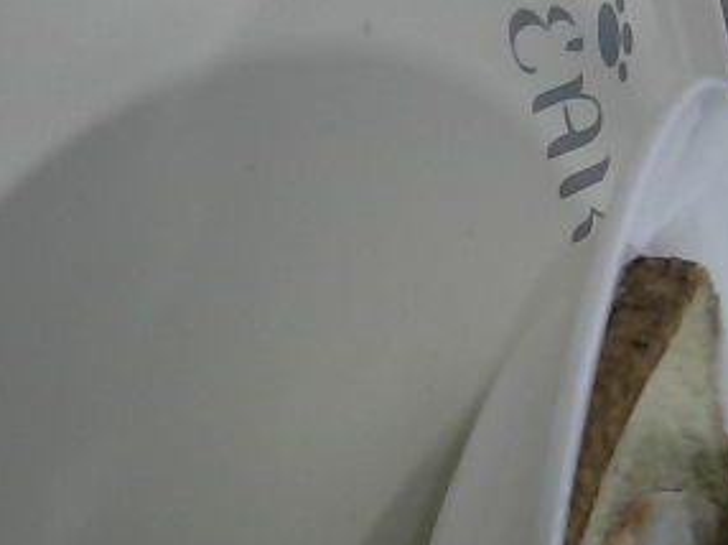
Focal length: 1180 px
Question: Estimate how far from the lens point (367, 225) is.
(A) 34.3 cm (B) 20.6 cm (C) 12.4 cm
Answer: B

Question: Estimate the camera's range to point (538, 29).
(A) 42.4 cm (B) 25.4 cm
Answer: B

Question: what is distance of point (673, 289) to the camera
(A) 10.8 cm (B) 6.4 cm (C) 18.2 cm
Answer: C

